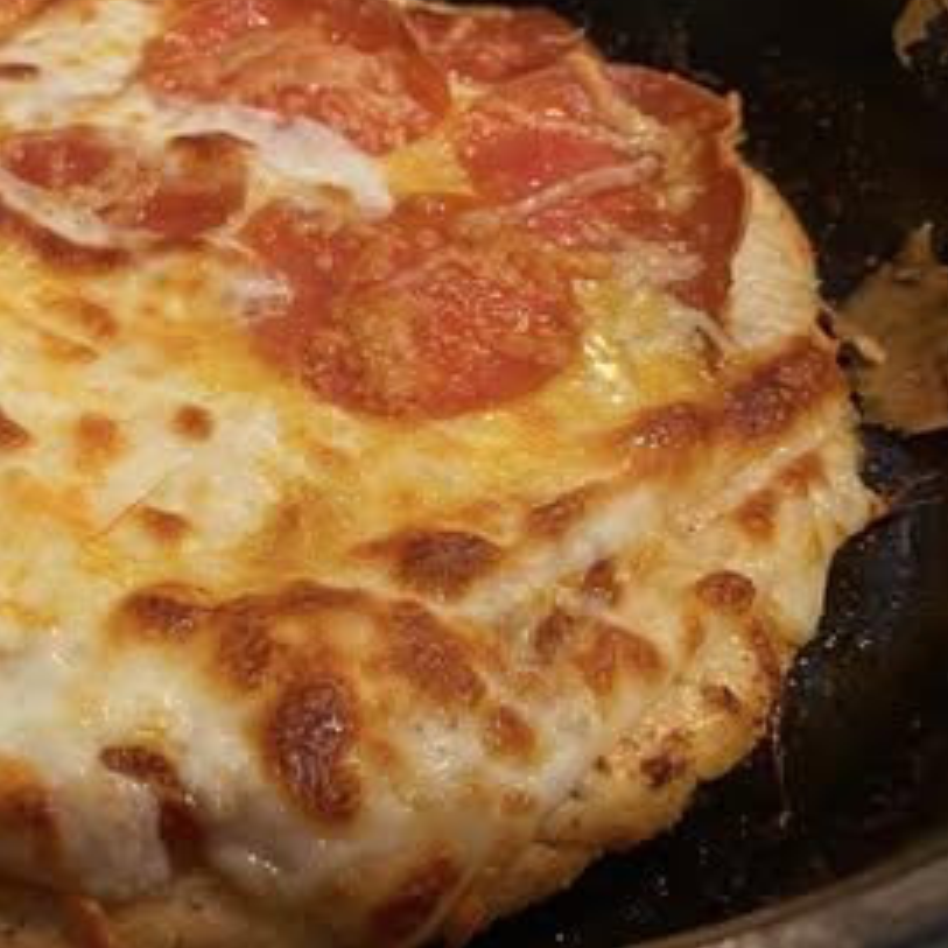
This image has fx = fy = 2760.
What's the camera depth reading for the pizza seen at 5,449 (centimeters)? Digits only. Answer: 34.9
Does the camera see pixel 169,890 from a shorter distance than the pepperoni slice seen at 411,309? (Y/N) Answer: Y
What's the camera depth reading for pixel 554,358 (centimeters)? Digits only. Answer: 37.4
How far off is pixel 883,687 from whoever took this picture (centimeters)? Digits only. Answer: 36.3
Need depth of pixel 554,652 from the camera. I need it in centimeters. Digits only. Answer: 33.6
